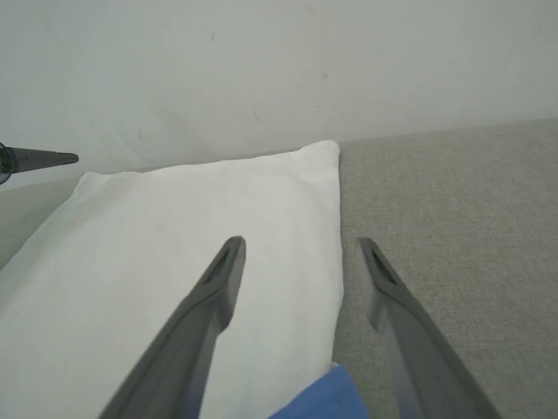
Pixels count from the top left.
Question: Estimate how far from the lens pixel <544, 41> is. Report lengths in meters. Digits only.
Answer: 0.367

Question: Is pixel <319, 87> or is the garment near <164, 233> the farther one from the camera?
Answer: pixel <319, 87>

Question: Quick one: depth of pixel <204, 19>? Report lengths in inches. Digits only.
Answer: 16.1

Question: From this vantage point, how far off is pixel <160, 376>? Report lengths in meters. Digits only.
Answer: 0.060

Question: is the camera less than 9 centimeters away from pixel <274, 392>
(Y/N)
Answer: N

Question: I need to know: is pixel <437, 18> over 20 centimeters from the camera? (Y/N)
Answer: Y

